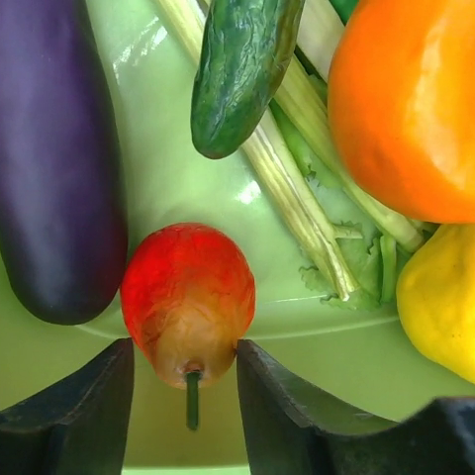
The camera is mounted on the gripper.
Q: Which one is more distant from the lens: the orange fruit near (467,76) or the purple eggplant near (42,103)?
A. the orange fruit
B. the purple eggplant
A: B
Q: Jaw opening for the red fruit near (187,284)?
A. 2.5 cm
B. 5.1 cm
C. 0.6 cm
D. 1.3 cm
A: B
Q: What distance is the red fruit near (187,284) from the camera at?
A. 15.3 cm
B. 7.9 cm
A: A
